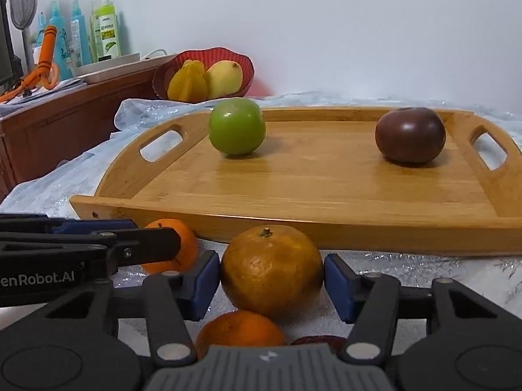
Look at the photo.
Someone sharing the camera's viewpoint is told to glance toward the wooden cabinet at (34, 134). With 12 o'clock straight ahead, should they glance nearer 3 o'clock or 9 o'clock?
(a) 3 o'clock
(b) 9 o'clock
Answer: b
If the camera were level and pointing due north, would the wooden cabinet at (34, 134) be toward the west or east?
(a) east
(b) west
Answer: b
Scanning the photo from the right edge inward, does the green apple show up later than the dark brown fruit at (410, 135)?
(a) yes
(b) no
Answer: a
With x counting up from the image's left edge, would assigning the green apple's x to the dark brown fruit at (410, 135) by mistake give an x that is too large or too small?
(a) too small
(b) too large
Answer: a
